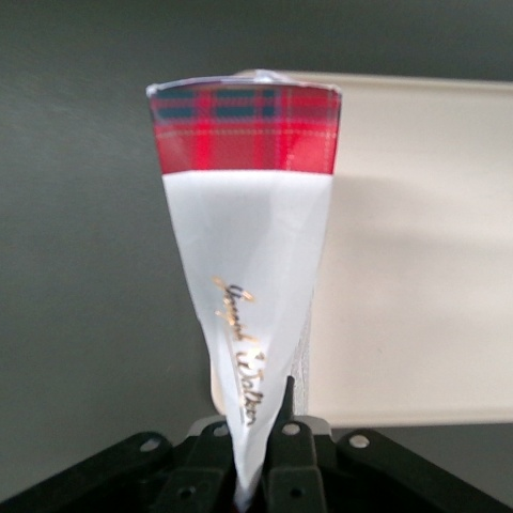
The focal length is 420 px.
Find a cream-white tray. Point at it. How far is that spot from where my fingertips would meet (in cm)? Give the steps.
Where the fingertips would meet: at (262, 394), depth ≈ 16.3 cm
Cream-white tray: at (475, 294), depth ≈ 33.1 cm
Forward = object depth - fingertip depth = 33.1 - 16.3 = 16.8 cm
Right of the fingertips ≈ 15.7 cm
Down from the fingertips ≈ -2.6 cm
Straight-line distance = √(forward² + right² + down²) = √(16.8² + 15.7² + (-2.6)²) = 23.1 cm
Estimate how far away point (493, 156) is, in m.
0.311
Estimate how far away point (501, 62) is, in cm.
29.9
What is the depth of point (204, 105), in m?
0.092
